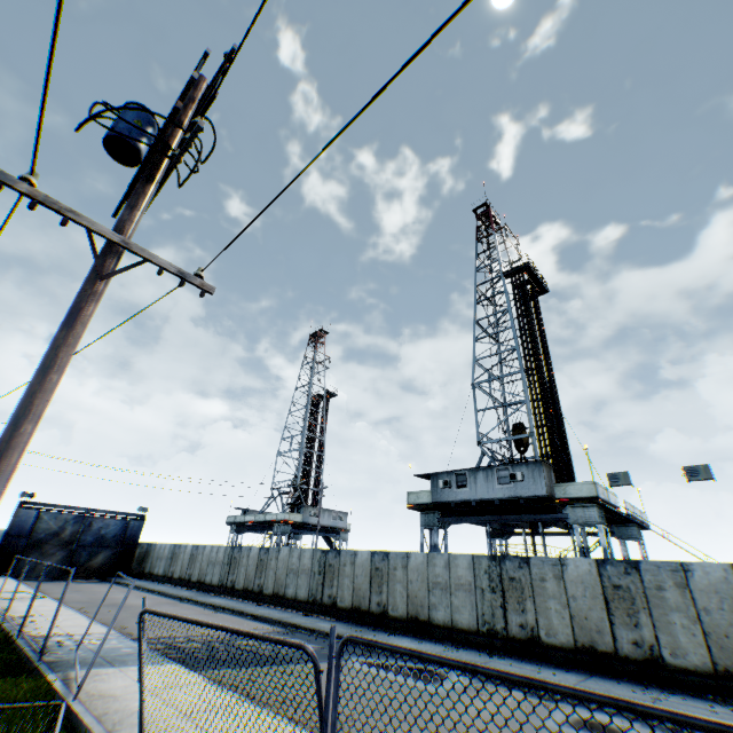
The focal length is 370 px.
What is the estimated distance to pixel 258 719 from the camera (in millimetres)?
7176

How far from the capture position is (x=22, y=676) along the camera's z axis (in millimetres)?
8398

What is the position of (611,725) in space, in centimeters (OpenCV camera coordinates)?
(569, 836, 853)

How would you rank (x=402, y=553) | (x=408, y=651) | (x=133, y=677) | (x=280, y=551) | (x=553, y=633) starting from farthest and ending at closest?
(x=280, y=551)
(x=402, y=553)
(x=553, y=633)
(x=133, y=677)
(x=408, y=651)

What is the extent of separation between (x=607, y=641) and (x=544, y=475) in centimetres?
768

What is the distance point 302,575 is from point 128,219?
23.7 meters

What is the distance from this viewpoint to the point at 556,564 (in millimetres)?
14148

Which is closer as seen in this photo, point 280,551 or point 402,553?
point 402,553

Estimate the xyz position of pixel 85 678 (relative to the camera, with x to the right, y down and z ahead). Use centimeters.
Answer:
(-595, 660, 775)

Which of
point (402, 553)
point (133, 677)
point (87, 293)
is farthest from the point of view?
point (402, 553)

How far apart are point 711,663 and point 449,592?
870 centimetres

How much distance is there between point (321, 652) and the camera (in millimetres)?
13570

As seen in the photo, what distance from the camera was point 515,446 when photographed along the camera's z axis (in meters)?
26.9

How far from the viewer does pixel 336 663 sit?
3.75 metres

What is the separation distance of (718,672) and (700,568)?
2.66 meters

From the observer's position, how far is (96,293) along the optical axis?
4043 millimetres

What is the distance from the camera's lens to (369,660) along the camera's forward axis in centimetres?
1288

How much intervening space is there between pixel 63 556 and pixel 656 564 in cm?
4653

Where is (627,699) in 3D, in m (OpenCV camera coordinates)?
(1.62, 2.07, 2.29)

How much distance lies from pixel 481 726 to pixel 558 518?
43.1 feet

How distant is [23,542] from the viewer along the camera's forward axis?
33.4 m

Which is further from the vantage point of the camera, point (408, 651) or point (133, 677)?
point (133, 677)
